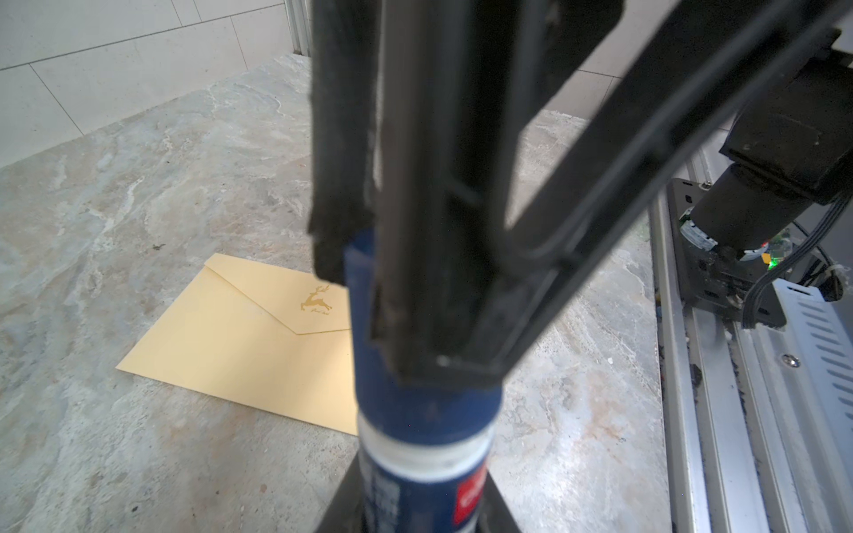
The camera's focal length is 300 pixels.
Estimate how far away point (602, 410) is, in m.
0.206
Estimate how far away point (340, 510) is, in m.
0.068
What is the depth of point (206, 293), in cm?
24.7
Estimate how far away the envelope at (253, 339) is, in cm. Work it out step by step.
True span ≈ 11.2 cm
Opposite edges: (236, 402), (274, 265)
Span in pixels = √((274 − 236)² + (402 − 265)²) = 142 px
Depth = focal length × true span / span in pixels = 300 × 11.2 / 142 = 23.7 cm
